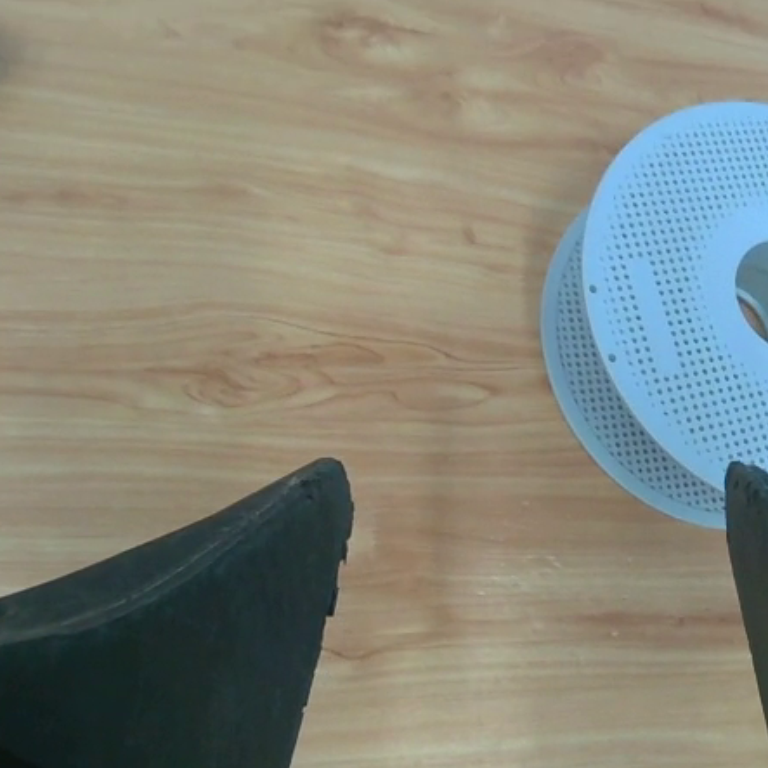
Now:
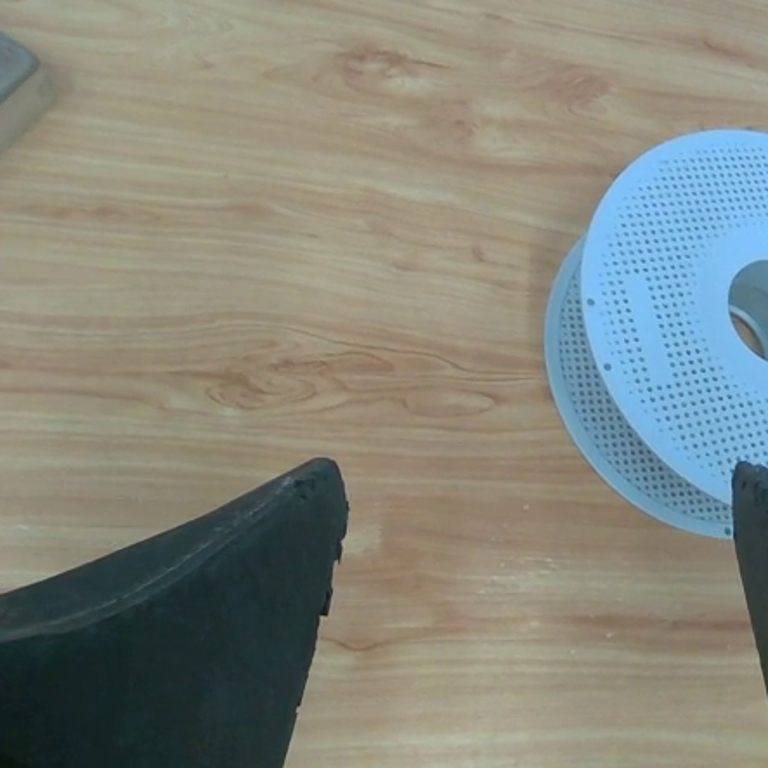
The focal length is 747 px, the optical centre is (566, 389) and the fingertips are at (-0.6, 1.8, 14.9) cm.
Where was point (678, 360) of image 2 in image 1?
[685, 349]
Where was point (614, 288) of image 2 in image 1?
[617, 273]
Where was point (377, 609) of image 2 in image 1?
[372, 615]
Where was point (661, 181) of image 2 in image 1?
[664, 157]
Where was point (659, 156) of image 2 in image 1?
[661, 131]
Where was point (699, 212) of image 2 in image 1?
[704, 190]
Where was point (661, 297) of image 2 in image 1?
[666, 282]
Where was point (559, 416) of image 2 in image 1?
[557, 407]
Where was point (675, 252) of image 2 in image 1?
[679, 233]
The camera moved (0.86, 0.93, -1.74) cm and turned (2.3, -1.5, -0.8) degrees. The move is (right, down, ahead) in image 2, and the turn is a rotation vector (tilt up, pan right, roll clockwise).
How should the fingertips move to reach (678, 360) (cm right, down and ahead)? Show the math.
Match in image 1: (685, 349)
Lens distortion: small
Without the rotation = (685, 349) rotated by (-2.3, 1.5, 0.8) degrees = (705, 381)
Shift in x = 705 - 678 = 27 px
Pixels from centre = 705 - 566 = 139 px
Depth = (focal length * move right - pixels from centre * move ahead) / shift = (747 * 0.86 - 139 * (-1.74)) / 27 = (642.42 - (-241.86)) / 27 = 884.28 / 27 = 32.8 cm
Right of the camera = (x - centre x) * depth / focal length = (678 - 566) * 32.8 / 747 = 4.9 cm
Down from the camera = (y - centre y) * depth / focal length = (360 - 389) * 32.8 / 747 = -1.3 cm
From the fingertips = (right, down, depth) - fingertips = (4.9, -1.3, 32.8) - (-0.6, 1.8, 14.9) = (5.5, -3.1, 17.9) cm
Between the fingers? no
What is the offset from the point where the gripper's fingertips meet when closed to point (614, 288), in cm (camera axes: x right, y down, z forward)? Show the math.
Match in image 1: (617, 273)
Lens distortion: small
Without the rotation = (617, 273) rotated by (-2.3, 1.5, 0.8) degrees = (638, 304)
Shift in x = 638 - 614 = 24 px
Pixels from centre = 638 - 566 = 72 px
Depth = (focal length * move right - pixels from centre * move ahead) / shift = (747 * 0.86 - 72 * (-1.74)) / 24 = (642.42 - (-125.28)) / 24 = 767.7 / 24 = 32.0 cm
Right of the camera = (x - centre x) * depth / focal length = (614 - 566) * 32.0 / 747 = 2.1 cm
Down from the camera = (y - centre y) * depth / focal length = (288 - 389) * 32.0 / 747 = -4.3 cm
From the fingertips = (right, down, depth) - fingertips = (2.1, -4.3, 32.0) - (-0.6, 1.8, 14.9) = (2.7, -6.1, 17.1) cm
Between the fingers? no
